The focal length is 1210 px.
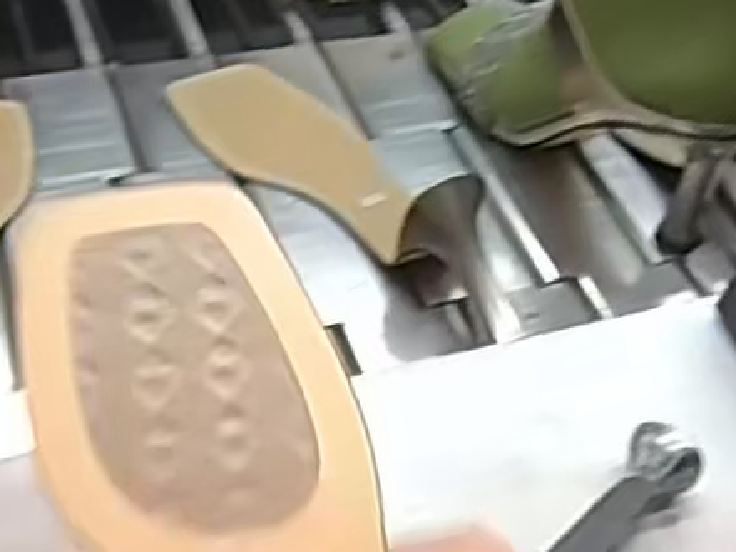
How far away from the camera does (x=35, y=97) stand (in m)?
0.664

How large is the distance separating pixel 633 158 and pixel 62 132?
0.320 meters

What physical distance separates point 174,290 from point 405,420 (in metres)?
0.205

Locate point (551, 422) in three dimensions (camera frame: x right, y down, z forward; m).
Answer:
(0.074, 0.059, 0.493)

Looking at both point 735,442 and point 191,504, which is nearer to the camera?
point 191,504

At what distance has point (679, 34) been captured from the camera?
56.6 cm

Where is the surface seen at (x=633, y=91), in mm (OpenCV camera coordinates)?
(129, -90, 590)

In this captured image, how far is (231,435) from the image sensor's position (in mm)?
305

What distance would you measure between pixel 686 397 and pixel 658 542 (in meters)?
0.070

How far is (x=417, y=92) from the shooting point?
71.3 centimetres

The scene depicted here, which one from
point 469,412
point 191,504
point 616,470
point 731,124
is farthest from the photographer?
point 731,124

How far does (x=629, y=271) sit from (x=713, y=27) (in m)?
0.167

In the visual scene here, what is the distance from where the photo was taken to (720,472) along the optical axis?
1.525 feet

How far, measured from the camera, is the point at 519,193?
2.162 feet

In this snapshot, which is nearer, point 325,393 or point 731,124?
point 325,393

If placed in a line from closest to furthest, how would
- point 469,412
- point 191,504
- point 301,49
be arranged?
point 191,504
point 469,412
point 301,49

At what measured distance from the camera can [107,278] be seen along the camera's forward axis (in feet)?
1.047

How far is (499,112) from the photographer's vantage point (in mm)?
678

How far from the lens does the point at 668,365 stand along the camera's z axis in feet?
1.671

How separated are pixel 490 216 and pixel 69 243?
1.153 ft

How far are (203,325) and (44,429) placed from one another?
48mm

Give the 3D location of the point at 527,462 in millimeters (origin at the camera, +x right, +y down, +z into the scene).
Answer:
(62, 72, 473)

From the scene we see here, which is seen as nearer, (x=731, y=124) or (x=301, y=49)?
(x=731, y=124)
